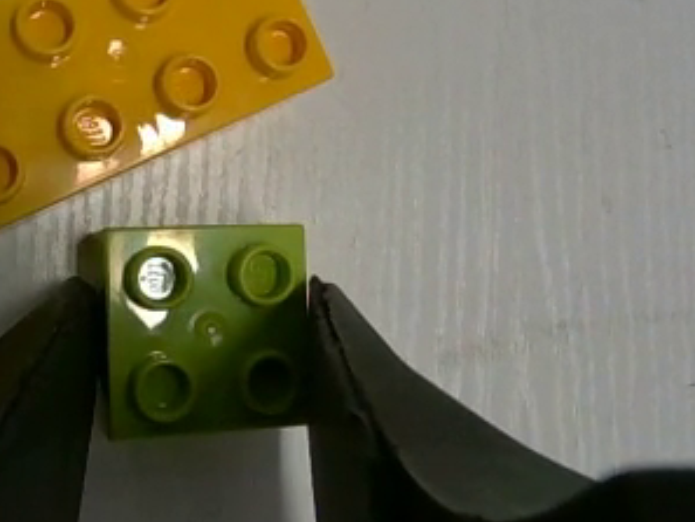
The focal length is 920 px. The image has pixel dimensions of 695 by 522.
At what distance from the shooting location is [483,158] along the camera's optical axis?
0.582 ft

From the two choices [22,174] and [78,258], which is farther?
[78,258]

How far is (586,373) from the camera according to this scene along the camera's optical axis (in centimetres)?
18.5

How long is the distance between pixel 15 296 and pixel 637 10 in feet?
0.44

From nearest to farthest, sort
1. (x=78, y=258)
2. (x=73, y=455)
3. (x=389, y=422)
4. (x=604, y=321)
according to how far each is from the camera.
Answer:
1. (x=389, y=422)
2. (x=73, y=455)
3. (x=78, y=258)
4. (x=604, y=321)

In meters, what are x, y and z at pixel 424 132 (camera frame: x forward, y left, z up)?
(0.173, -0.014, 0.024)

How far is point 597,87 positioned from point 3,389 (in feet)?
0.45

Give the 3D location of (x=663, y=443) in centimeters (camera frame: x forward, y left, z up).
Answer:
(19.2, -6.2, -3.6)

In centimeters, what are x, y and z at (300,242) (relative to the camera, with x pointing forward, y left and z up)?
(14.4, 0.8, 0.3)

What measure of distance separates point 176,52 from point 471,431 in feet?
0.25

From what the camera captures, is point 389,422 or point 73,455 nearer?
point 389,422

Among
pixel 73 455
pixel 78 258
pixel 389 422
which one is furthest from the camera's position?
pixel 78 258

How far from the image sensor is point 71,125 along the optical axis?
126mm

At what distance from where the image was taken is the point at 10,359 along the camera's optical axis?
0.341 ft

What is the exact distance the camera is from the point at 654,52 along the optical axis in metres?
0.19

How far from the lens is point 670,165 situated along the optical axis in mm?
194

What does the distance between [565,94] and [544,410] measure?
2.42 inches

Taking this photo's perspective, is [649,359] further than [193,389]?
Yes

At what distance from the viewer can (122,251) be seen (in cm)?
13.2

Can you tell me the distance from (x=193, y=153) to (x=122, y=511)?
61mm

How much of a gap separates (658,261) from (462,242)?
44 mm

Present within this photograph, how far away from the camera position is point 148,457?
152 mm

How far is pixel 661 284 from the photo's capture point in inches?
7.58
